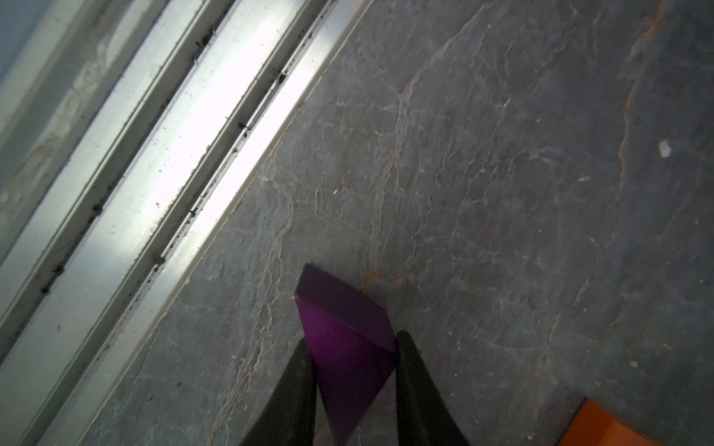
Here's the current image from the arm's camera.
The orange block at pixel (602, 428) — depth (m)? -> Approx. 0.123 m.
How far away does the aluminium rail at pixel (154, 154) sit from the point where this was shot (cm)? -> Approx. 10.1 cm.
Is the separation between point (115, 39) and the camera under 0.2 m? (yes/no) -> Yes.
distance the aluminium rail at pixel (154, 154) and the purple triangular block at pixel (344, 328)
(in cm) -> Approx. 9.8 cm.
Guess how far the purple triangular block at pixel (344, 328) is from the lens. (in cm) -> Approx. 8.4 cm.
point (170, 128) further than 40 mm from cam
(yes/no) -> Yes.
